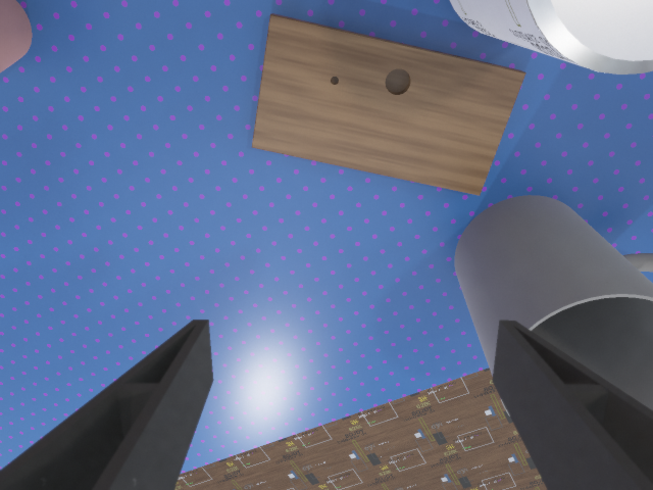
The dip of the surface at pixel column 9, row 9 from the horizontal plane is 79 deg.
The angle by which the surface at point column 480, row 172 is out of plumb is 90 deg.
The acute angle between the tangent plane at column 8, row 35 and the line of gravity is 10 deg.
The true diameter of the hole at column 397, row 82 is 0.5 in.
